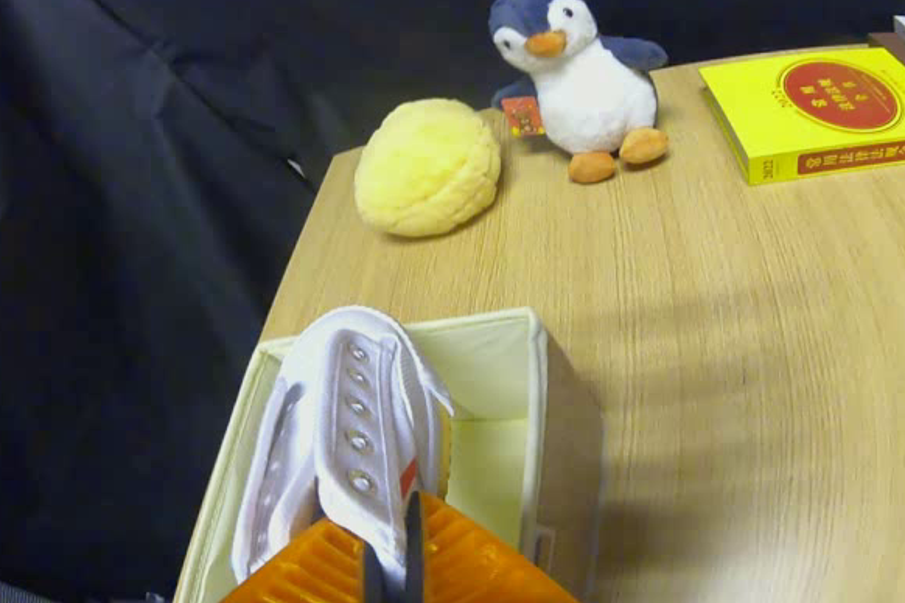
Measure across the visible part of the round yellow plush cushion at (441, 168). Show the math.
Physical size ≈ 14.2 cm
Endpoints: (358, 168), (499, 168)
Apparent size = 499 - 358 = 141 px
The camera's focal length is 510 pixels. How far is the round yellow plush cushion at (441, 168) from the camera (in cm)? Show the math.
Depth = focal length · physical size / apparent size = 510 · 14.2 / 141 = 51.4 cm
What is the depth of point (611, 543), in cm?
27.6
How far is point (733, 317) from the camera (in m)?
0.32
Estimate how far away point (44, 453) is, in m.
0.68
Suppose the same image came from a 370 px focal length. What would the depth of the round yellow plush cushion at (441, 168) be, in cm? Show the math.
Depth = focal length · physical size / apparent size = 370 · 14.2 / 141 = 37.3 cm
